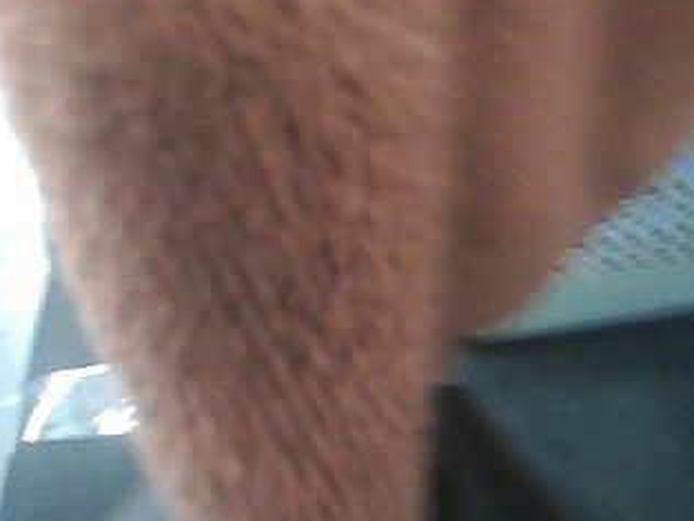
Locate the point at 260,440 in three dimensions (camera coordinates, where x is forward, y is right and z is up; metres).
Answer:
(0.079, -0.006, -0.013)

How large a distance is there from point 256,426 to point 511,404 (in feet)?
1.240

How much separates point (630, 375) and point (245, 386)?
38.7 centimetres

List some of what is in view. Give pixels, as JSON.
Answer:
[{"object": "towel", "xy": [293, 131]}]

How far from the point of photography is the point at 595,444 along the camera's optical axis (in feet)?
1.378

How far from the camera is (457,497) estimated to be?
9.4cm

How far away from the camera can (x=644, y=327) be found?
1.474ft

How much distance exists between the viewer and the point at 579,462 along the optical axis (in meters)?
0.415

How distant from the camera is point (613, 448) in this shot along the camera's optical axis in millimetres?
416

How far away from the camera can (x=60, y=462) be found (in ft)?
1.648

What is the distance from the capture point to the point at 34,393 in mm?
550

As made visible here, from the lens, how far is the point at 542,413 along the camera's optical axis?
0.440 m

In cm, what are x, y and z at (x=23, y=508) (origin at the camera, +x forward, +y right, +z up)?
(48.2, -13.8, -10.5)
